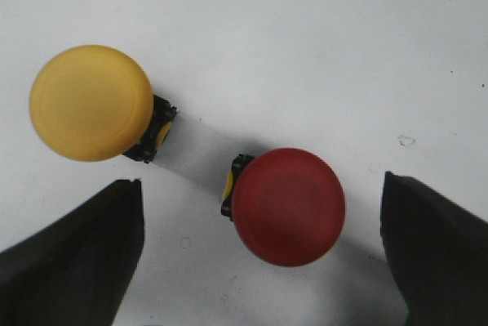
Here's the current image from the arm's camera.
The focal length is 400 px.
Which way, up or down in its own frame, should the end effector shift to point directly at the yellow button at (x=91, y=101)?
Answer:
up
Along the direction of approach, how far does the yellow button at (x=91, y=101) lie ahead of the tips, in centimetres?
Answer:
about 2.7 cm
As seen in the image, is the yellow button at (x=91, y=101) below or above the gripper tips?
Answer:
above
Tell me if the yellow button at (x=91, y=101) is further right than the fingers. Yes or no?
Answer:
no
